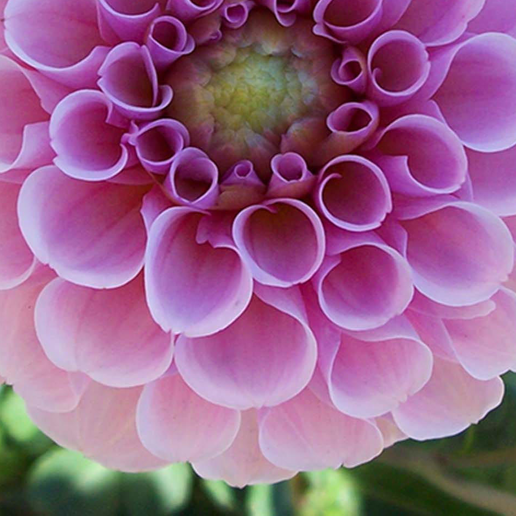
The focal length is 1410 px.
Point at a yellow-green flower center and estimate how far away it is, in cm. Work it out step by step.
Position in the image: (256, 92)
Edge pixels: (174, 118), (331, 62)
Apparent size = √((331 - 174)² + (118 - 62)²) = 167 px
Physical size ≈ 2.2 cm
Depth = focal length × physical size / apparent size = 1410 × 2.2 / 167 = 18.6 cm
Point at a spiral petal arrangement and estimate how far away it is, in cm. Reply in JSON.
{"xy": [249, 113], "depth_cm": 18.1}
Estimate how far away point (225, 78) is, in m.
0.182
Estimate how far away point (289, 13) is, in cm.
18.3
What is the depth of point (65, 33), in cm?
17.4
